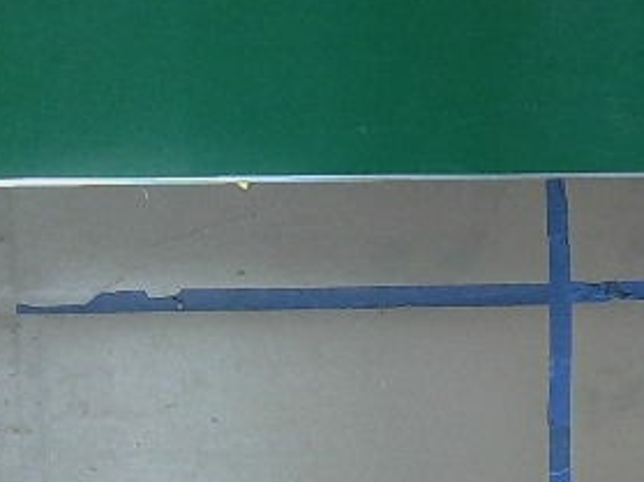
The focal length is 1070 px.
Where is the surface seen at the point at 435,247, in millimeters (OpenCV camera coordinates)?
(52, 3, 498)

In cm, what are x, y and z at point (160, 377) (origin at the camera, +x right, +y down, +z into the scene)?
(-7.5, 6.4, 51.5)

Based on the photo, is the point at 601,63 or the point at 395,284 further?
the point at 395,284

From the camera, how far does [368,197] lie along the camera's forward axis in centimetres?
50.2

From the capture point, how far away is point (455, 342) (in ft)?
1.63

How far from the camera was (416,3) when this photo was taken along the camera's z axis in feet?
1.39

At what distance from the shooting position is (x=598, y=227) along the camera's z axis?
0.49m

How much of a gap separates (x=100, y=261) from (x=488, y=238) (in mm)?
180

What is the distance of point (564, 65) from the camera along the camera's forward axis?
0.42 meters

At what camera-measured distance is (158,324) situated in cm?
51.6

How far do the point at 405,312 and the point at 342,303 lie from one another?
29mm

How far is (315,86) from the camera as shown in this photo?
428mm

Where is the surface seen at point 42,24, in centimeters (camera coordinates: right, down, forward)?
(-10.5, -8.2, 44.2)

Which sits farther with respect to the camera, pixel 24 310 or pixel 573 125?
pixel 24 310

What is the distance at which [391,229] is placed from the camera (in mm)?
500

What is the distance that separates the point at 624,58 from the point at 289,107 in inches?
5.18

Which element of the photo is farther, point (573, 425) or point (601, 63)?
point (573, 425)

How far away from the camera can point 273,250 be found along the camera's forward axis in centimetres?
50.8

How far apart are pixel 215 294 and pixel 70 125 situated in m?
0.11

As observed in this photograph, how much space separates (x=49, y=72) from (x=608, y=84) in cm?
21.6

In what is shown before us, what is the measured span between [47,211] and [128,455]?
0.12m
